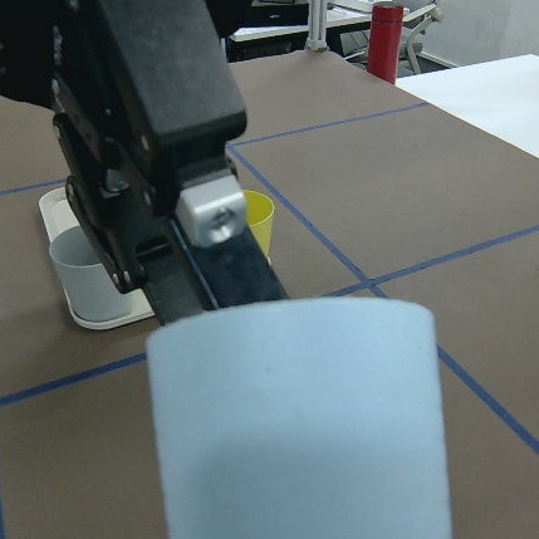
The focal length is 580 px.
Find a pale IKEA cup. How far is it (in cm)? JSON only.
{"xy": [300, 427], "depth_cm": 11.5}
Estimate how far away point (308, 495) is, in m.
0.114
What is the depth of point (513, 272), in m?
0.648
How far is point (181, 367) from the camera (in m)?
0.126
